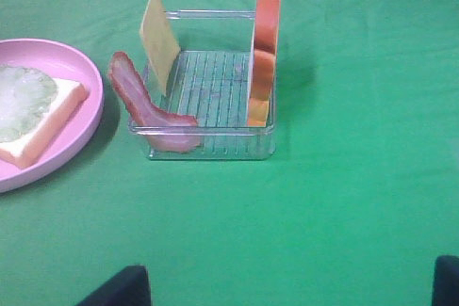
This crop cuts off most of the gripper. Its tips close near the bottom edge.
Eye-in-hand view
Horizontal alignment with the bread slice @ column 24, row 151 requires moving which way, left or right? Left.
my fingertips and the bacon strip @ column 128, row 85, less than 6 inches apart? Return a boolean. False
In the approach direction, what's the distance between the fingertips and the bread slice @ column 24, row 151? About 12.5 inches.
